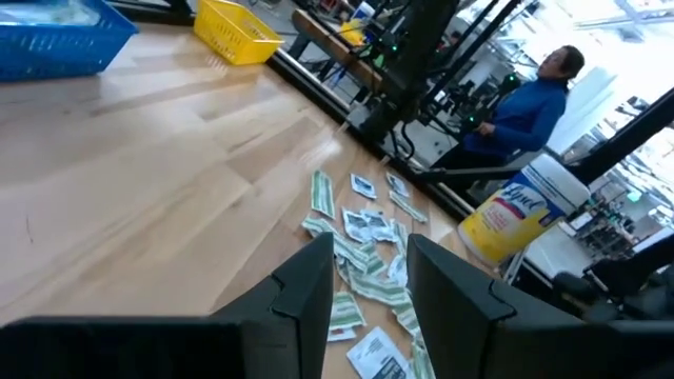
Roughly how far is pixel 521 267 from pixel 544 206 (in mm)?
237

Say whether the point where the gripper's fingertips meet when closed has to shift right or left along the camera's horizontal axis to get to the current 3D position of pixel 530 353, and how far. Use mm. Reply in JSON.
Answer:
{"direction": "right", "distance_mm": 18}

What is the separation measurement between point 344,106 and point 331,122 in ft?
0.265

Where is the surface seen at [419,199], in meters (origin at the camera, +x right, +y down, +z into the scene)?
(0.162, 0.014, 0.686)

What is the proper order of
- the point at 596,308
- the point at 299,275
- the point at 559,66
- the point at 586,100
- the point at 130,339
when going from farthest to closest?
the point at 586,100
the point at 559,66
the point at 596,308
the point at 299,275
the point at 130,339

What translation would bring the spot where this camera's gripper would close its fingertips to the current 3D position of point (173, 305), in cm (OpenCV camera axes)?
(-11.6, 5.3, 10.7)

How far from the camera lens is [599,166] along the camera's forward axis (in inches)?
25.35

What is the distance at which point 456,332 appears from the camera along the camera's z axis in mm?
71

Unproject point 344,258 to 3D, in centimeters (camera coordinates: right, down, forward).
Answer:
(0.6, 7.0, 36.1)

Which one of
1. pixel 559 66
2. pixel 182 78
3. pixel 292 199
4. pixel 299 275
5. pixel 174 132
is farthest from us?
pixel 559 66

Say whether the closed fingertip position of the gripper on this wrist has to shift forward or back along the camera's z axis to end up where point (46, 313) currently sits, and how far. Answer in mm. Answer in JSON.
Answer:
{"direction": "forward", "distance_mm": 63}

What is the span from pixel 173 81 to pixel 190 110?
5.6 cm

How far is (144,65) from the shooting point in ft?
1.319

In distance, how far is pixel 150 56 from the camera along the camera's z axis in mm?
426

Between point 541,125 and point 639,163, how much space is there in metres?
3.271

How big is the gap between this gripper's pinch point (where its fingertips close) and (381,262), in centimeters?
31.4

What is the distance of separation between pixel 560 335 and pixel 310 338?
45mm

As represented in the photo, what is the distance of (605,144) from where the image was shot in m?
0.635

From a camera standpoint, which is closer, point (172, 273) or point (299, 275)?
point (299, 275)

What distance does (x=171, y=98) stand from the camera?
15.28 inches

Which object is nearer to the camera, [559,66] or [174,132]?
[174,132]

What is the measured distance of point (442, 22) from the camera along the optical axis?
55.6 centimetres

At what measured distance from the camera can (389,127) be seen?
70.1 cm

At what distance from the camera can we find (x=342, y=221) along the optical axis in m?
0.431

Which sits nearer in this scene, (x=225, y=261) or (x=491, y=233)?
(x=225, y=261)

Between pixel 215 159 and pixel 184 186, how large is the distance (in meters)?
0.065

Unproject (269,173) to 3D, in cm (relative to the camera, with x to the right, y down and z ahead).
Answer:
(-8.3, -2.3, 40.5)
